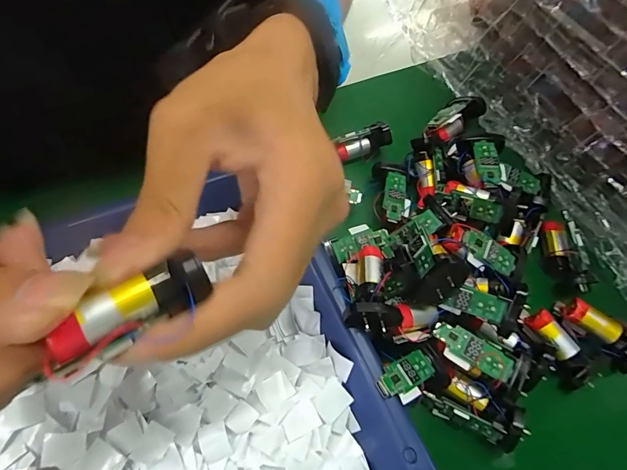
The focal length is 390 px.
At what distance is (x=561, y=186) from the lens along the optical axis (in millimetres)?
322

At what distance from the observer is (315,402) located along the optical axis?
226mm

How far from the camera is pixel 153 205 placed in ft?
0.397

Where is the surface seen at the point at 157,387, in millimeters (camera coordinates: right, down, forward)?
(-91, 88, 227)

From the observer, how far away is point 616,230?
0.972 feet

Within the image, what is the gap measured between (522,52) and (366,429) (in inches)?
11.53

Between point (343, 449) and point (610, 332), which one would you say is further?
point (610, 332)

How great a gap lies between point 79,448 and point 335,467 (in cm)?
13.4

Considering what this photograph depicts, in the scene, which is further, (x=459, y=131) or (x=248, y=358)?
(x=459, y=131)

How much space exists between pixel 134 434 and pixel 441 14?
412mm

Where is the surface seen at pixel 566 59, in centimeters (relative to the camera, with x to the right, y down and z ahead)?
(16.8, -11.9, 26.8)

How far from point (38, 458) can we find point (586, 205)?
38.4cm

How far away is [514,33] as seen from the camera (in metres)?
0.309

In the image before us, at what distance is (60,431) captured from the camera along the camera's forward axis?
197 millimetres

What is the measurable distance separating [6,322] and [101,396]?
5.66 inches

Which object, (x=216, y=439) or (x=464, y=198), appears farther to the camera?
(x=464, y=198)

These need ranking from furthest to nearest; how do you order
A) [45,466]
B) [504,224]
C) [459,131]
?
[459,131]
[504,224]
[45,466]

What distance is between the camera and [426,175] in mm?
305

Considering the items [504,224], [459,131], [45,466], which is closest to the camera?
[45,466]

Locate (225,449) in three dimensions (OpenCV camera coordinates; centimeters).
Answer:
(-4.7, 11.2, 21.1)

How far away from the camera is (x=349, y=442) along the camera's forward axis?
23.0 centimetres

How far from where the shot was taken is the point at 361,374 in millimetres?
225

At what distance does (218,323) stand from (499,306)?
0.573ft
